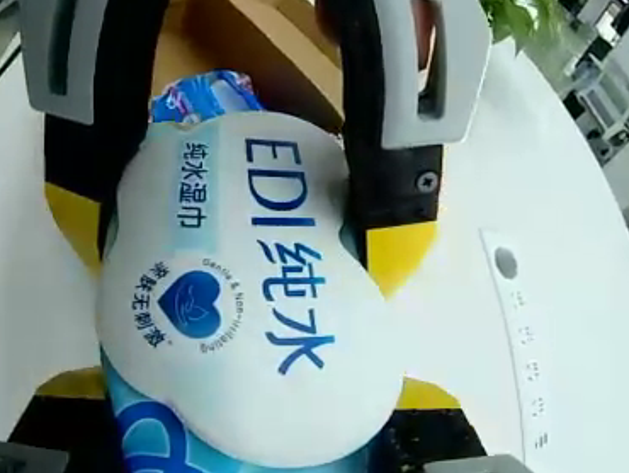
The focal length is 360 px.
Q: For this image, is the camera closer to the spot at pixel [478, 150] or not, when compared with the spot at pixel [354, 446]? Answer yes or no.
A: no
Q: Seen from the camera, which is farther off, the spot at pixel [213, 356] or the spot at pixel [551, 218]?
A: the spot at pixel [551, 218]
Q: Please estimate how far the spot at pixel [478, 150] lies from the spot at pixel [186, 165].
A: ~468 mm
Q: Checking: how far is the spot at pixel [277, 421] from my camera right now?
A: ~66 mm
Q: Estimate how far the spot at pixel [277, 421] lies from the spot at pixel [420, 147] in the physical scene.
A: ~64 mm
